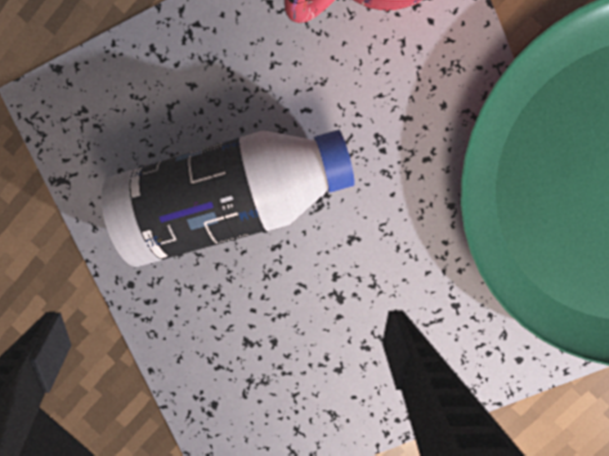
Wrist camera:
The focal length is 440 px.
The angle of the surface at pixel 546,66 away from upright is 69°.
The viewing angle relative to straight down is 8°.
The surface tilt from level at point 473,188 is 29°.
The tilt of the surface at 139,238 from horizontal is 23°.
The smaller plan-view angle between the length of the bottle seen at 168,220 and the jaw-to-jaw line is 16°.
